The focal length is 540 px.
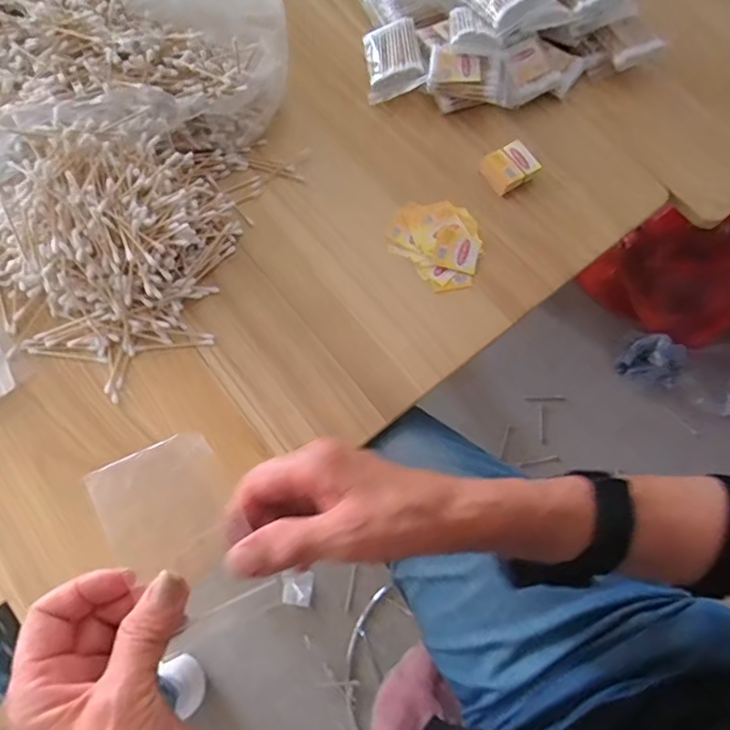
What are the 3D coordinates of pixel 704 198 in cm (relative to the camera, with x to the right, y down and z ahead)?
(35.7, -17.5, 56.6)

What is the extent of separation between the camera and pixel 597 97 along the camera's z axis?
591mm

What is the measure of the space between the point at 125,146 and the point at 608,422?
0.92 metres

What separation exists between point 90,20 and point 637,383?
3.267 ft

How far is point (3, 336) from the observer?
479 millimetres

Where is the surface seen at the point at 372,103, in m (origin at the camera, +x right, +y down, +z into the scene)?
(0.008, -0.280, 0.578)

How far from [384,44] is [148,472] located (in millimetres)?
518

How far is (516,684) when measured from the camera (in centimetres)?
38.6

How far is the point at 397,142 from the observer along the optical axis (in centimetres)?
56.9

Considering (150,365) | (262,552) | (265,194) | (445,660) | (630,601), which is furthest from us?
(265,194)

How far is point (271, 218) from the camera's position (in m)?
0.54

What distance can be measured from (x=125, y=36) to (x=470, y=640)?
615mm

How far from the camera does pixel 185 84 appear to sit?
0.51 metres

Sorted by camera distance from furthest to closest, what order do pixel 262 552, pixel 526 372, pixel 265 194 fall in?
pixel 526 372 > pixel 265 194 > pixel 262 552

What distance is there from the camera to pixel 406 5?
0.61m

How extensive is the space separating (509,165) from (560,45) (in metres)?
0.16

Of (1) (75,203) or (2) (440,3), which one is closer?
(1) (75,203)

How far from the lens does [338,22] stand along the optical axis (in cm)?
62.9

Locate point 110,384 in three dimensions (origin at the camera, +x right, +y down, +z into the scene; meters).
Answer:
(-0.222, 0.017, 0.472)

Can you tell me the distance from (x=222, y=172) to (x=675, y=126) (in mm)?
479

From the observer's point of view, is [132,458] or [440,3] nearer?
[132,458]

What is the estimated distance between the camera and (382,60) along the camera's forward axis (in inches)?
22.81
